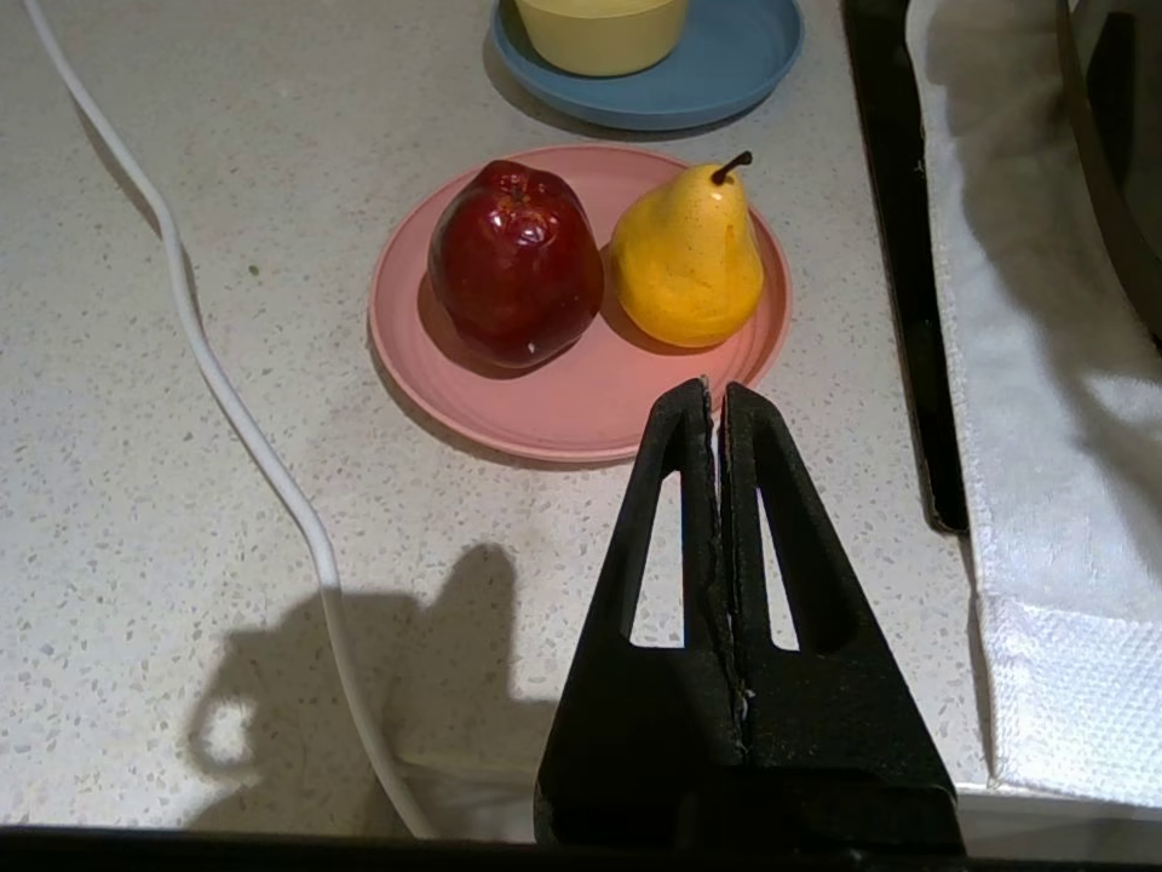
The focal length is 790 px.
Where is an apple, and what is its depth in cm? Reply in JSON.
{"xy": [516, 274], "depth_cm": 32.0}
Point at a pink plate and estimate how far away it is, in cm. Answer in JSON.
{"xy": [559, 413], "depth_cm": 36.0}
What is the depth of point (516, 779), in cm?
28.5
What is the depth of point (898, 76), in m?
0.499
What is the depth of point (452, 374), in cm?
36.9
